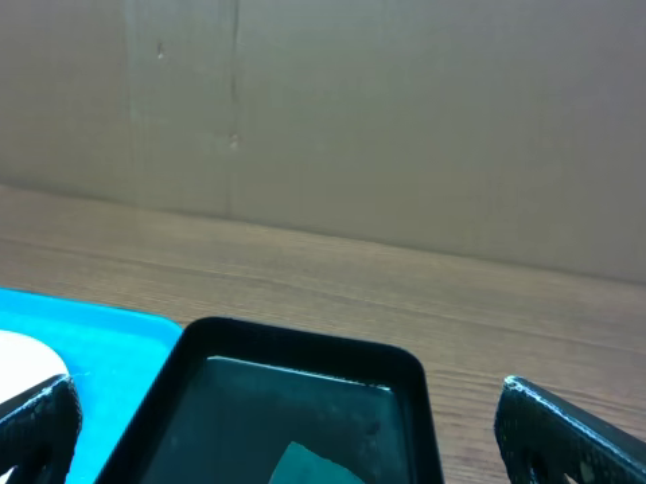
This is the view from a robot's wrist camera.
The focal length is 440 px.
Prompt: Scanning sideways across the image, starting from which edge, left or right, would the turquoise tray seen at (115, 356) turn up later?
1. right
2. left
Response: 1

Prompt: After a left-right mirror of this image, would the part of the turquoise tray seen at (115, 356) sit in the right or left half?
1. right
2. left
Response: 1

